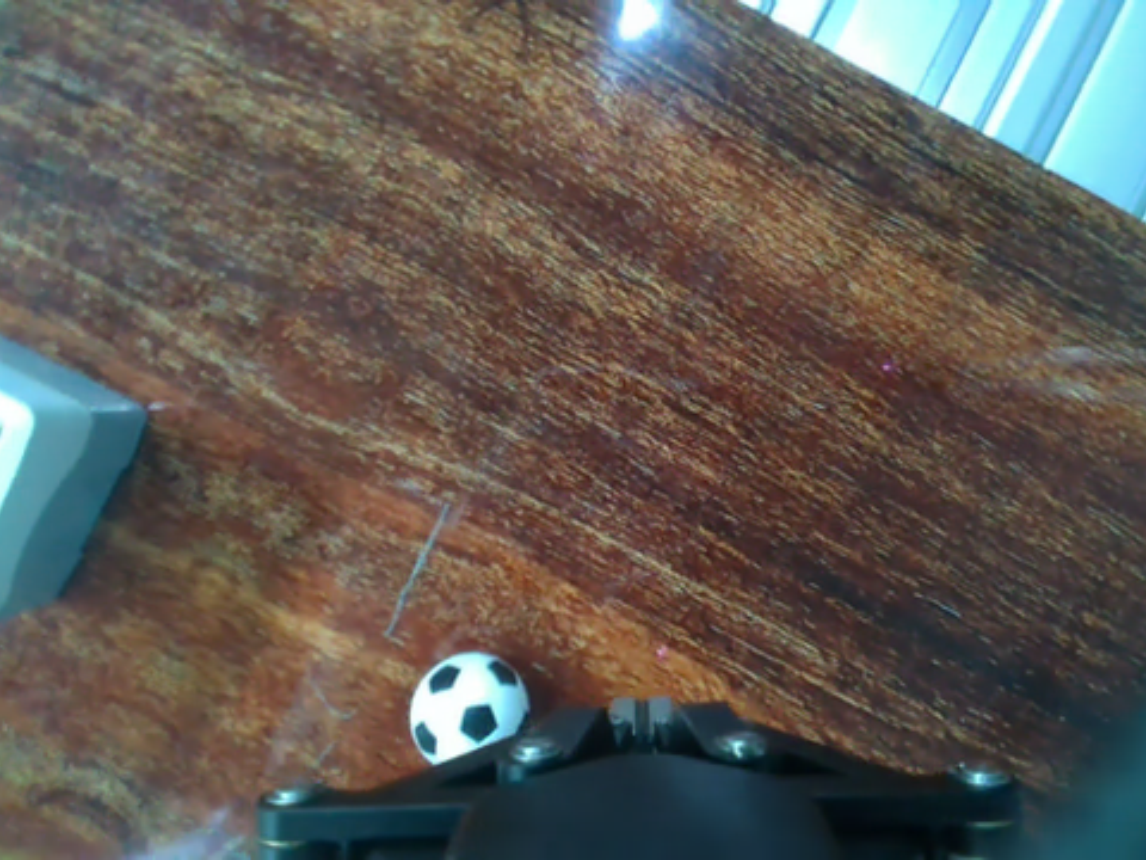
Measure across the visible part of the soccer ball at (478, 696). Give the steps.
Physical span ≈ 3.4 cm
Edges: (410, 723), (522, 680)
Apparent span = √((522 - 410)² + (723 - 680)²) = 120 px
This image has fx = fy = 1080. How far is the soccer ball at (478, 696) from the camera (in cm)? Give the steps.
Distance from the camera = focal length · physical span / apparent span = 1080 · 3.4 / 120 = 30.6 cm
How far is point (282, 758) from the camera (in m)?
0.343
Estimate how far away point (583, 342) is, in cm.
34.6
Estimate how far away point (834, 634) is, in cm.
35.3
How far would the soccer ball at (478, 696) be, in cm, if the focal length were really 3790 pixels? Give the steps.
Distance from the camera = focal length · physical span / apparent span = 3790 · 3.4 / 120 = 107.4 cm
